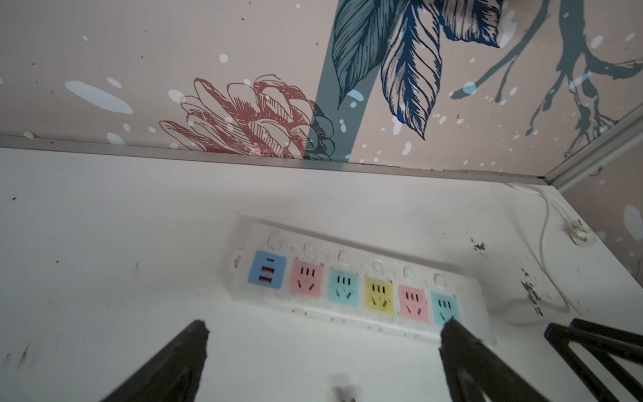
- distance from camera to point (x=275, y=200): 34.3 centimeters
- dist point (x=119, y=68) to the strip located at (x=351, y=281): 36.3 centimeters
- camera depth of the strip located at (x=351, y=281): 27.3 centimeters
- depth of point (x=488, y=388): 6.9 centimeters
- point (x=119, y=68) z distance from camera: 28.3 centimeters
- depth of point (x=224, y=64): 30.0 centimeters
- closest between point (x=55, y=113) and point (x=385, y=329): Point (x=385, y=329)
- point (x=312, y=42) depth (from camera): 30.0 centimeters
